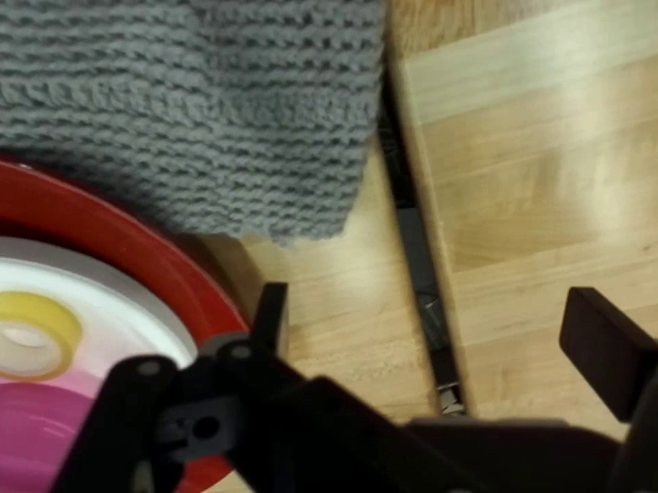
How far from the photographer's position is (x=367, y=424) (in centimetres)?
8.5

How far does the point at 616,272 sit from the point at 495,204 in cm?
8.1

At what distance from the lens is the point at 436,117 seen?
0.20 meters

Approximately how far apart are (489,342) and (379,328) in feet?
0.21

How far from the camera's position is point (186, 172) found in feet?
0.63

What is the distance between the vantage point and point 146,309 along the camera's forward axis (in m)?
0.21

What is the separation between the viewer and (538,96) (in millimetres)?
193

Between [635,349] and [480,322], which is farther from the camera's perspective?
[480,322]

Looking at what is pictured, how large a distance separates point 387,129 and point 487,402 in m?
0.19

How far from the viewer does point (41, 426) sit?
227 mm

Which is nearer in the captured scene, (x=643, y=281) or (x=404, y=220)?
(x=404, y=220)

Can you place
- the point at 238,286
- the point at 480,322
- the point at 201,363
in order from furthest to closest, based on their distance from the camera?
the point at 480,322 > the point at 238,286 > the point at 201,363

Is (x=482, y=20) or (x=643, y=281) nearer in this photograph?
(x=482, y=20)

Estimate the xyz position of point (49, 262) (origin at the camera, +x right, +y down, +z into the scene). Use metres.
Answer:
(-0.108, 0.006, 0.196)

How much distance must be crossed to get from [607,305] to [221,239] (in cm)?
14.9

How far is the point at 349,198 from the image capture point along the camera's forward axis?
0.20m

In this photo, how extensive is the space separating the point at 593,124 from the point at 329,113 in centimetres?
10.9

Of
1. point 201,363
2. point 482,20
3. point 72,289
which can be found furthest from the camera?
point 72,289

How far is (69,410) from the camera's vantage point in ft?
0.78

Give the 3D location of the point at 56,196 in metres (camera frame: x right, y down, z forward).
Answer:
(-0.099, -0.018, 0.183)

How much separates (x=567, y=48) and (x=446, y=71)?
1.73 inches

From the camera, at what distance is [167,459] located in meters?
0.10

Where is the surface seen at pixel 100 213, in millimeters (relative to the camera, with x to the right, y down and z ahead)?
(-85, -12, 189)
